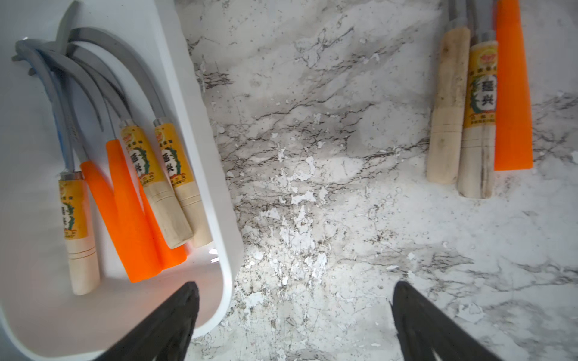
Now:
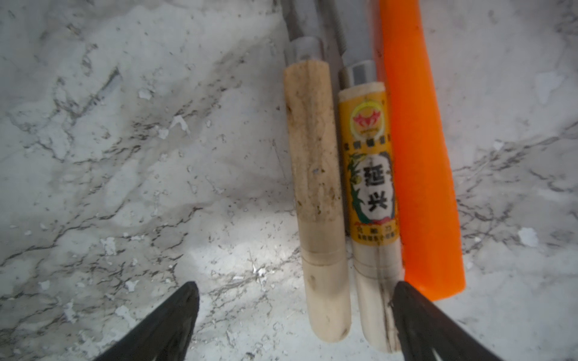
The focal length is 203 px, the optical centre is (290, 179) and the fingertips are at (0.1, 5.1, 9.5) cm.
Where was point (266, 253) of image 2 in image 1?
[403, 138]
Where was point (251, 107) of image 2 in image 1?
[415, 53]
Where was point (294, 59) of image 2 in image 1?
[453, 27]
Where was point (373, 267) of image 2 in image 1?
[479, 139]
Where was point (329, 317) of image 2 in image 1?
[448, 165]
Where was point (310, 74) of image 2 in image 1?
[463, 33]
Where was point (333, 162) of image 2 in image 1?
[465, 78]
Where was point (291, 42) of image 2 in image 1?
[451, 21]
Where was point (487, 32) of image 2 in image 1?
[556, 30]
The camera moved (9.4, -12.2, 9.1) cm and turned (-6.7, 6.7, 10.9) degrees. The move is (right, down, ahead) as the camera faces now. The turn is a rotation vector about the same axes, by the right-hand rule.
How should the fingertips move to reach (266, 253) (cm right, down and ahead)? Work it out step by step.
Same point in image 1: (403, 138)
Lens distortion: small
With the camera's turn undone = (403, 138) rotated by (6.7, -6.7, -10.9) degrees = (366, 97)
Disparity in y = 97 - 253 = -156 px
Pixels from centre = 97 - 179 = -82 px
Depth = (focal length · move down - pixels from centre · move ahead) / disparity = (203 · (-12.2) - (-82) · 9.1) / (-156) = (-2476.6 - (-746.2)) / (-156) = -1730.4 / (-156) = 11.1 cm
Right of the camera ≈ -1.3 cm
Down from the camera ≈ 3.8 cm
Offset = (right, down, depth) - fingertips = (-1.3, 3.8, 11.1) - (0.1, 5.1, 9.5) = (-1.4, -1.3, 1.6) cm
If I closed now, would that point be between the fingertips? no
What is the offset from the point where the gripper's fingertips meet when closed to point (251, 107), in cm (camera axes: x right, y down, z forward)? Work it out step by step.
Same point in image 1: (415, 53)
Lens distortion: small
With the camera's turn undone = (415, 53) rotated by (6.7, -6.7, -10.9) degrees = (365, 6)
Disparity in x = 365 - 251 = 114 px
Pixels from centre = 365 - 290 = 75 px
Depth = (focal length · move right - pixels from centre · move ahead) / disparity = (203 · 9.4 - 75 · 9.1) / 114 = (1908.2 - 682.5) / 114 = 1225.7 / 114 = 10.8 cm
Right of the camera ≈ -2.1 cm
Down from the camera ≈ -3.6 cm
Offset = (right, down, depth) - fingertips = (-2.1, -3.6, 10.8) - (0.1, 5.1, 9.5) = (-2.2, -8.7, 1.3) cm
If I closed now, would that point be between the fingertips? no
